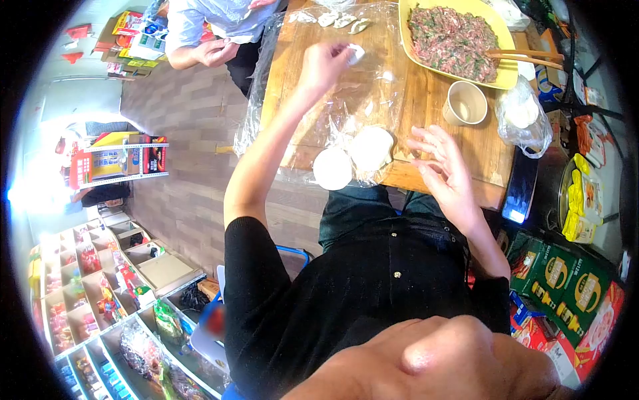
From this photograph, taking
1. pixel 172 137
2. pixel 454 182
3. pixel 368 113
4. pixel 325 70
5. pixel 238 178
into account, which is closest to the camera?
pixel 454 182

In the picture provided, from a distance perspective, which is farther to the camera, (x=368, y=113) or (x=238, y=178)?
(x=368, y=113)

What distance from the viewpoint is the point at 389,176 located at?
1.260 ft

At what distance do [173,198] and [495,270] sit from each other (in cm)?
223.7

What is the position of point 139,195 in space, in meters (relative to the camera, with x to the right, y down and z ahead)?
(-2.436, -0.105, 1.872)

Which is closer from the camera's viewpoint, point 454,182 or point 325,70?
point 454,182

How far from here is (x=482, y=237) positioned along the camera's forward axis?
0.238m

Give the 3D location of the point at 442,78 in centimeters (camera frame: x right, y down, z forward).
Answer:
(23.7, -25.3, 30.4)

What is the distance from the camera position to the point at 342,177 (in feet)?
1.309

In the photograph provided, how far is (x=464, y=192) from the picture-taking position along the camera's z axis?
0.217m

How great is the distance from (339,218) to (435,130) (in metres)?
0.343

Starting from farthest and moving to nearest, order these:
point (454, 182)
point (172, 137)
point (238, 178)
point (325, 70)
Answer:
point (172, 137), point (238, 178), point (325, 70), point (454, 182)

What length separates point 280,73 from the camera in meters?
0.419

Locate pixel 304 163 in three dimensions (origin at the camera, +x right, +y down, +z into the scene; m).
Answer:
(-0.043, -0.086, 0.435)

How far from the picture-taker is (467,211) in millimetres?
224

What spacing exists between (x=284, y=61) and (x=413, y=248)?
50.3cm

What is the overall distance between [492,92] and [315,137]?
409 millimetres

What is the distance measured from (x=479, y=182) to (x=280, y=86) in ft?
1.602

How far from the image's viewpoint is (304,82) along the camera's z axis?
0.919 ft

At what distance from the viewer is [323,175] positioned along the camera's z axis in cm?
41.1

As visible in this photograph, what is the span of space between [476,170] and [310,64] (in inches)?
14.25

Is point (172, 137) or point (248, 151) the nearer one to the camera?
point (248, 151)

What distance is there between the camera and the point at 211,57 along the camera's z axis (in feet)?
0.989
